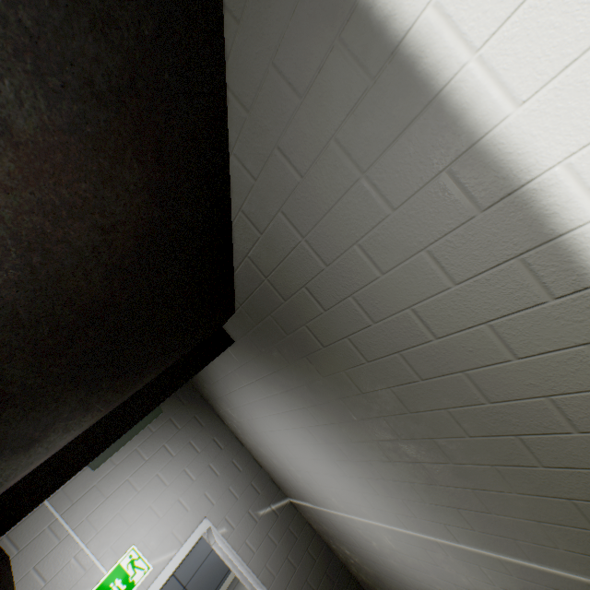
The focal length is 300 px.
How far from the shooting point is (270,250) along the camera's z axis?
4.91ft

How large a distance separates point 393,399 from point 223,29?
5.67ft

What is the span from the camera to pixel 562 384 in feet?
3.20

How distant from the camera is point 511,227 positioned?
84 centimetres

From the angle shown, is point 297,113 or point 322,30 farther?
point 297,113

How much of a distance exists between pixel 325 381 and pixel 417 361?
25.6 inches

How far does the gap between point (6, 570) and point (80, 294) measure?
129cm

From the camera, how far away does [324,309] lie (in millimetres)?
1476

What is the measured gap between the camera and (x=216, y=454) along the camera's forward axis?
10.8 feet

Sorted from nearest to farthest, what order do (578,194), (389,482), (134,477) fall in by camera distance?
(578,194), (389,482), (134,477)

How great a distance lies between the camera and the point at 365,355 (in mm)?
1469

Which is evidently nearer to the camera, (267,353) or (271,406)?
(267,353)

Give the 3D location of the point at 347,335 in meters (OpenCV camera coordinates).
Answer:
(0.26, 0.20, 1.47)

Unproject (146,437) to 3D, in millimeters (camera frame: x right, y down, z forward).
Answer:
(-1541, 1474, 3053)

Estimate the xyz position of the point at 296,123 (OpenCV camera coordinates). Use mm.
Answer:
(5, -623, 1069)

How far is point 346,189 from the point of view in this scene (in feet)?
3.56

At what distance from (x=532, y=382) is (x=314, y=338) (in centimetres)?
95

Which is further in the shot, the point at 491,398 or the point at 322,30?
the point at 491,398

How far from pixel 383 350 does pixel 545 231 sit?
772 mm

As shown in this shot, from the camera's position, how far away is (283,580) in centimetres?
314

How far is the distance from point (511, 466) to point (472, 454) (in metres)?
0.15

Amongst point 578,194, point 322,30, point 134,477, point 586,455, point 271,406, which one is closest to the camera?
point 578,194

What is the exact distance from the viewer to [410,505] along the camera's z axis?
1932 millimetres
